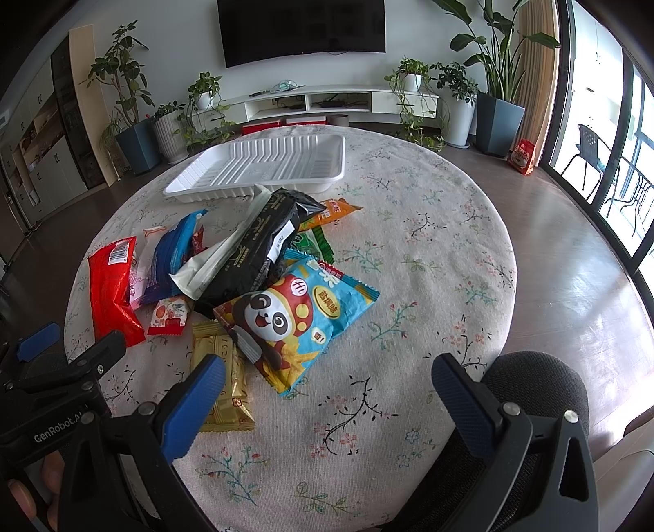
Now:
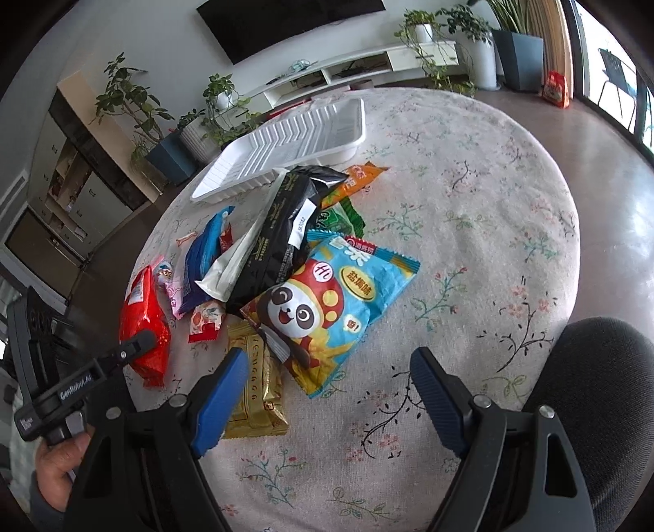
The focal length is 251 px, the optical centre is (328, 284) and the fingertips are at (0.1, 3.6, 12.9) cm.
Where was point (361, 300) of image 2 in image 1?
[326, 317]
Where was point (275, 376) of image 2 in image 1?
[242, 376]
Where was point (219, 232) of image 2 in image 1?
[192, 232]
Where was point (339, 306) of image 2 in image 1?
[308, 319]
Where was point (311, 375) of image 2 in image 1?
[281, 376]
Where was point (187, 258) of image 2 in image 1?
[156, 250]
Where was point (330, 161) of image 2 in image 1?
[306, 189]
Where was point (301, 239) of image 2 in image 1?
[278, 255]
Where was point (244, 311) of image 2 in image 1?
[218, 311]
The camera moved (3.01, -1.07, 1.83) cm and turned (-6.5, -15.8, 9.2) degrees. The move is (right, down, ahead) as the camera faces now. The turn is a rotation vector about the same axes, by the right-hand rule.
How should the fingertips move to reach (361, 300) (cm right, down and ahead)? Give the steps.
Match in image 1: (326, 317)
Lens distortion: small
With the camera's turn undone = (326, 317) rotated by (6.5, 15.8, -9.2) degrees = (400, 283)
Disparity in x = 400 - 361 = 39 px
Pixels from centre = 400 - 328 = 72 px
Depth = (focal length · move right - pixels from centre · move ahead) / disparity = (251 · 3.01 - 72 · 1.83) / 39 = (755.51 - 131.76) / 39 = 623.75 / 39 = 16.0 cm
Right of the camera = (x - centre x) · depth / focal length = (361 - 328) · 16.0 / 251 = 2.1 cm
Down from the camera = (y - centre y) · depth / focal length = (300 - 284) · 16.0 / 251 = 1.0 cm
From the fingertips = (right, down, depth) - fingertips = (2.1, 1.0, 16.0) - (0.1, 3.6, 12.9) = (2.0, -2.6, 3.1) cm
Between the fingers? no
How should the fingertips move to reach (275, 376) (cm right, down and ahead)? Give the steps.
Match in image 1: (242, 376)
Lens distortion: small
With the camera's turn undone = (242, 376) rotated by (6.5, 15.8, -9.2) degrees = (328, 348)
Disparity in x = 328 - 275 = 53 px
Pixels from centre = 328 - 328 = 0 px
Depth = (focal length · move right - pixels from centre · move ahead) / disparity = (251 · 3.01 - 0 · 1.83) / 53 = (755.51 - 0) / 53 = 755.51 / 53 = 14.3 cm
Right of the camera ≈ -3.2 cm
Down from the camera ≈ 5.6 cm
From the fingertips = (right, down, depth) - fingertips = (-3.2, 5.6, 14.3) - (0.1, 3.6, 12.9) = (-3.3, 2.0, 1.4) cm
Between the fingers? no
